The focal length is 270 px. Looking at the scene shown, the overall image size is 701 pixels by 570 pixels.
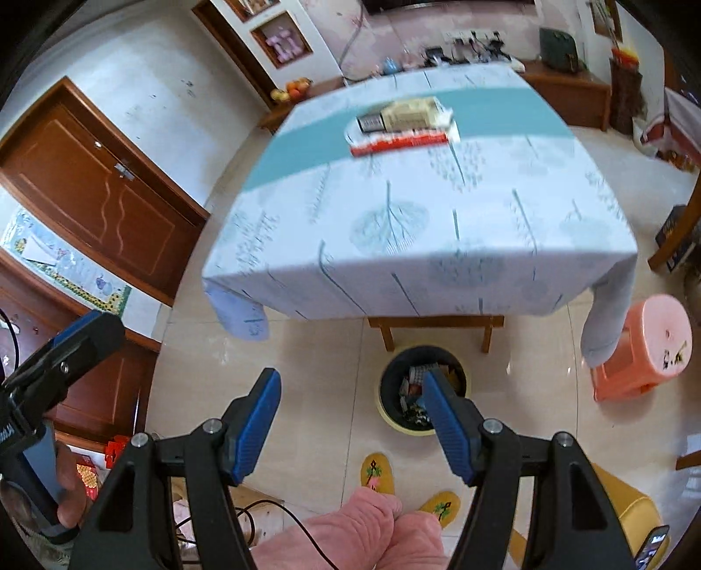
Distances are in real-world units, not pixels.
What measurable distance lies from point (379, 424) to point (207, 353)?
103.2 cm

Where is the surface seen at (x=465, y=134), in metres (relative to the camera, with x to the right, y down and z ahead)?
(0.179, -0.265, 0.336)

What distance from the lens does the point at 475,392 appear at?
759mm

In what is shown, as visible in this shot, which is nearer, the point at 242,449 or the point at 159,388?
the point at 242,449

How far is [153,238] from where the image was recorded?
1.738 meters

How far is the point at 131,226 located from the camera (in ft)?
5.057

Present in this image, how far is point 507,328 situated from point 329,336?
67.5cm

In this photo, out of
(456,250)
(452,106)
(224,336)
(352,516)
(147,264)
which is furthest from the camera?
(147,264)

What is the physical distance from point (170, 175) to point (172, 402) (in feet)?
5.914

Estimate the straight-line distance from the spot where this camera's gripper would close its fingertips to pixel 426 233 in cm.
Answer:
21.2

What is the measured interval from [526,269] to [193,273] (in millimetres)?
2055

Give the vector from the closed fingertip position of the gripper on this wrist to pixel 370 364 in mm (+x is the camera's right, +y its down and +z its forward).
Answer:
(68, 186, 820)

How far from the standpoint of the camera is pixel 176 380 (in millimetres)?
1363

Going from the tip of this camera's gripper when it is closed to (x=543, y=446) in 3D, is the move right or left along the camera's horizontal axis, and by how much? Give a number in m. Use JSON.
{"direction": "right", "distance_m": 0.065}

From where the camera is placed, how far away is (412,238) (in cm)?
29.2

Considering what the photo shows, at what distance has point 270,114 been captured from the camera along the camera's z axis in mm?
1359

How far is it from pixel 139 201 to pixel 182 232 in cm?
51.9

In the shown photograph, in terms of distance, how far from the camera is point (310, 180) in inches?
16.78

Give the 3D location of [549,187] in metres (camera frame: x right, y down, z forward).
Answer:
(0.246, -0.143, 0.242)

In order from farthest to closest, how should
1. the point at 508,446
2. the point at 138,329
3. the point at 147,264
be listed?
the point at 147,264 → the point at 138,329 → the point at 508,446

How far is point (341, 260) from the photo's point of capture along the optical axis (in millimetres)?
322

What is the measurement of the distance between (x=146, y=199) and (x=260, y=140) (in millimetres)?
1454

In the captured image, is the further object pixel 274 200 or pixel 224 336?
pixel 224 336

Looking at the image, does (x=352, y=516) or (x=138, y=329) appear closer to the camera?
(x=352, y=516)

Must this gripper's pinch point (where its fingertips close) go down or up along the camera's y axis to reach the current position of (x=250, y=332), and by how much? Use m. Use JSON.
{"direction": "down", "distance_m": 0.034}

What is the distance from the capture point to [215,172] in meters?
2.177

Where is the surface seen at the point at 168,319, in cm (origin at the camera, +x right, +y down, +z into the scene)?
(-138.1, 13.1, 167.4)
